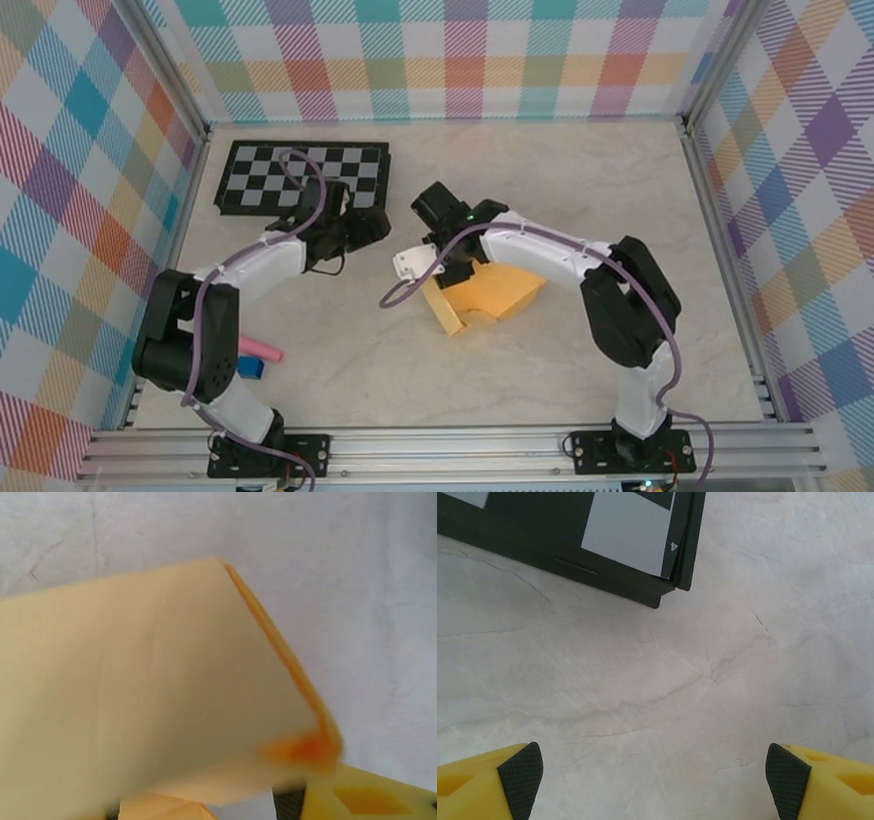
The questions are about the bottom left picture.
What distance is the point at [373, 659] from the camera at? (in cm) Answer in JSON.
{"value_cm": 20.3}
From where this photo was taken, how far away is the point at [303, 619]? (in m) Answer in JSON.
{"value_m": 0.173}
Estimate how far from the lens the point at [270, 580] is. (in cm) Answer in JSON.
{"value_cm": 15.8}
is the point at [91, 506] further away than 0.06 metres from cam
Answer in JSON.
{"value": true}
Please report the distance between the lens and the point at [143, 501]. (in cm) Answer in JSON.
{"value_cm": 12.4}
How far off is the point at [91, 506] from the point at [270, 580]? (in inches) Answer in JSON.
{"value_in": 3.3}
